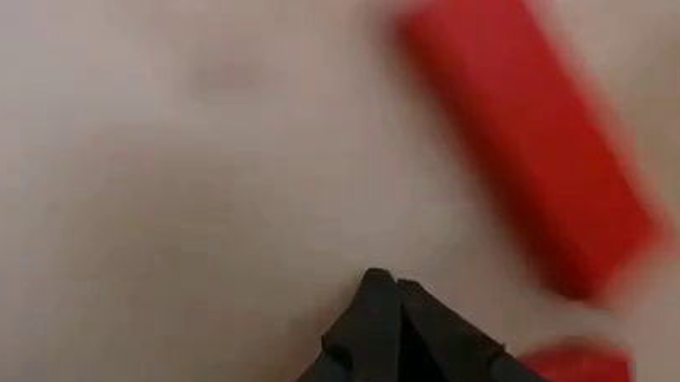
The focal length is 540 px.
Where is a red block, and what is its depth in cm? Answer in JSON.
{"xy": [478, 42], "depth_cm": 9.8}
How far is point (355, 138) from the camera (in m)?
0.099
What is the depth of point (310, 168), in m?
0.097
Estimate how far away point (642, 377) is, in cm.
12.8
